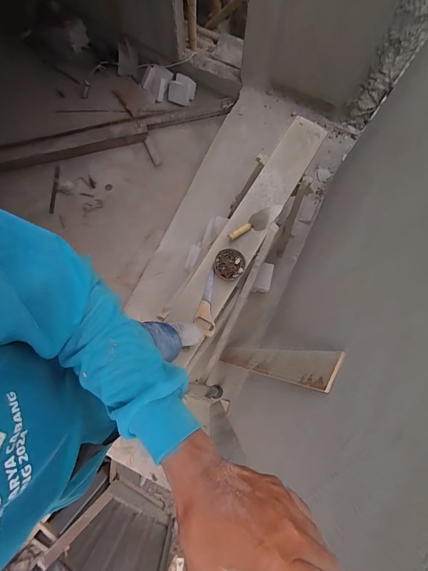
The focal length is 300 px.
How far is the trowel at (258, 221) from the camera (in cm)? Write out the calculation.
Opposite edges: (228, 238), (283, 206)
Actual span ≈ 30.1 cm
Apparent span = √((283 - 228)² + (238 - 206)²) = 64 px
Depth = focal length × actual span / apparent span = 300 × 30.1 / 64 = 141.1 cm
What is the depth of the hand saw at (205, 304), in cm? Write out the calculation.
Opposite edges: (211, 268), (211, 336)
Actual span ≈ 30.3 cm
Apparent span = 336 - 268 = 68 px
Depth = focal length × actual span / apparent span = 300 × 30.3 / 68 = 133.7 cm
